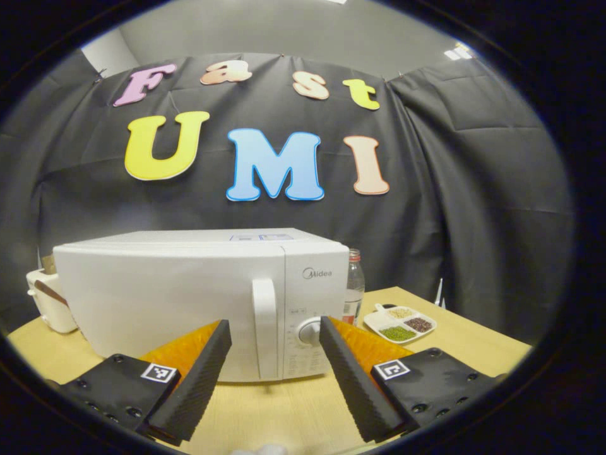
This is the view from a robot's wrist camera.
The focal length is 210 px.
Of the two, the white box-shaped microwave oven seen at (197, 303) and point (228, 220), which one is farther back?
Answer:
Point (228, 220).
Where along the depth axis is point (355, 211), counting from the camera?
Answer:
790 mm.
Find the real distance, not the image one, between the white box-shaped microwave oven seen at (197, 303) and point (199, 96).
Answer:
921 mm.
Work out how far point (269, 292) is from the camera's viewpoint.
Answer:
191 mm.
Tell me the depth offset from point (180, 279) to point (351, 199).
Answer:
613 mm.
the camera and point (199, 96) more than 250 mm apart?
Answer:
Yes.
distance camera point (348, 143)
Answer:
820 mm.
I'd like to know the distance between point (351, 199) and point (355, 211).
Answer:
56 mm.
